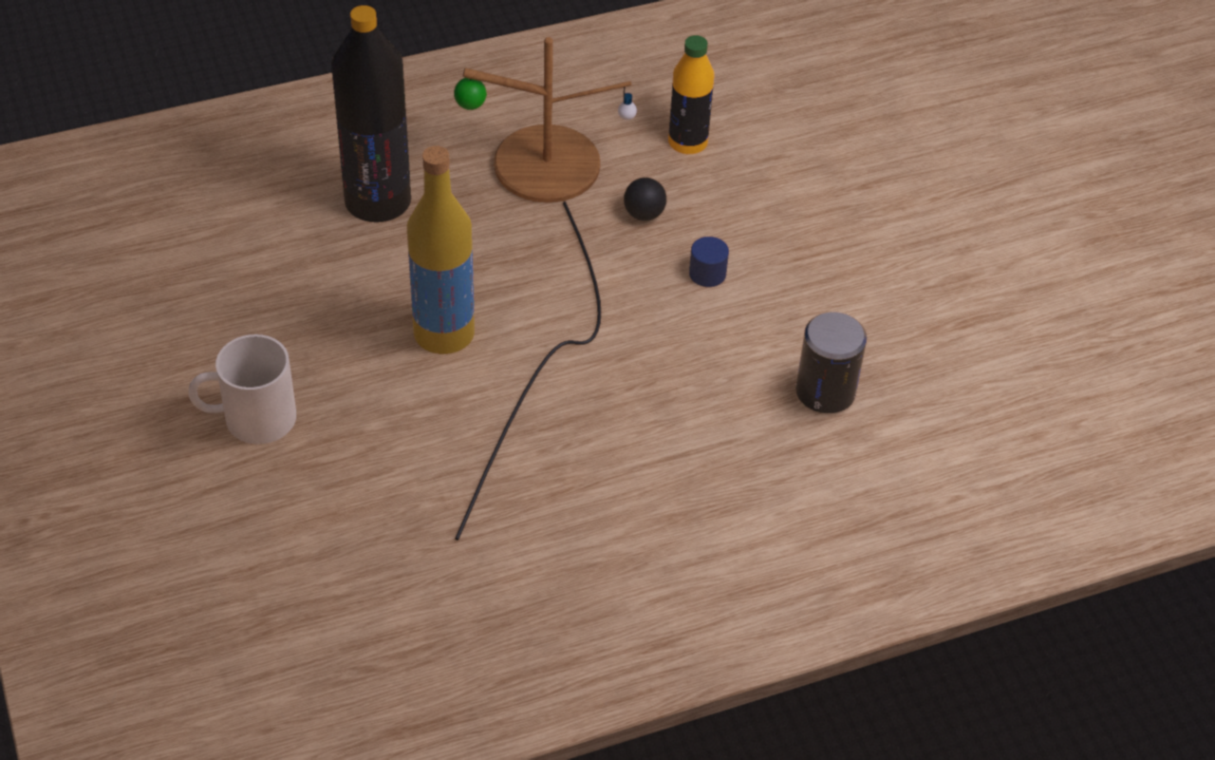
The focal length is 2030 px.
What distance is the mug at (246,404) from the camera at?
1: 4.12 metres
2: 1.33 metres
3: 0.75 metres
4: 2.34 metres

4

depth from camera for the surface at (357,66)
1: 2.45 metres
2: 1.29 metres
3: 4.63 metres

1

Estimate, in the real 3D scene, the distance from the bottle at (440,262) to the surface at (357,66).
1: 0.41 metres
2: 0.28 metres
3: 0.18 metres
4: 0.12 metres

2

